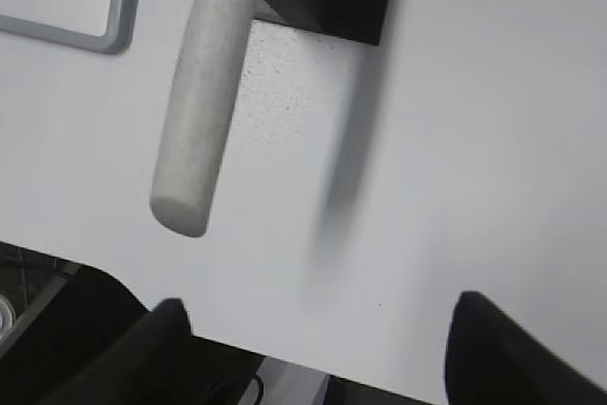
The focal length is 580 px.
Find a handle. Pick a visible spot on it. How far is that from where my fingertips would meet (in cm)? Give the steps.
Where the fingertips would meet: pixel (321, 342), depth ≈ 12.1 cm
Handle: pixel (213, 48), depth ≈ 17.3 cm
Forward = object depth - fingertip depth = 17.3 - 12.1 = 5.2 cm
Right of the fingertips ≈ -3.3 cm
Down from the fingertips ≈ -7.7 cm
Total distance = √(forward² + right² + down²) = √(5.2² + (-3.3)² + (-7.7)²) = 9.9 cm
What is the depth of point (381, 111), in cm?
31.3
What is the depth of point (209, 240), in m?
0.336
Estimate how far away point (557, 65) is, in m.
0.298
